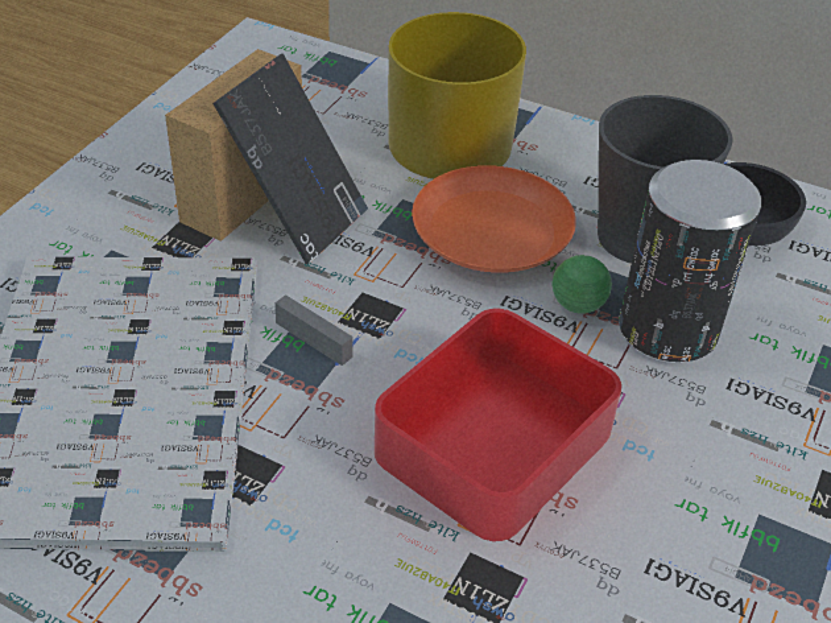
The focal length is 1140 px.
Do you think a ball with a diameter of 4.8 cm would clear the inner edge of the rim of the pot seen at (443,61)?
Yes.
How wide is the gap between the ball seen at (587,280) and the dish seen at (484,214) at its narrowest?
Around 1.4 cm.
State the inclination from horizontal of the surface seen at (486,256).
Around 0 deg.
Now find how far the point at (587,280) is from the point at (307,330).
Around 18.9 cm.
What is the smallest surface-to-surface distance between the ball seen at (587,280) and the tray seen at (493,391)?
Around 5.3 cm.
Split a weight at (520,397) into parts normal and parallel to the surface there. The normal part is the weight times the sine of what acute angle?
Around 90 deg.
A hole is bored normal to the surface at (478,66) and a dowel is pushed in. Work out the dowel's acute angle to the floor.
Around 1 deg.
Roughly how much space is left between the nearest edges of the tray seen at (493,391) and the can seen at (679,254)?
Around 5.9 cm.
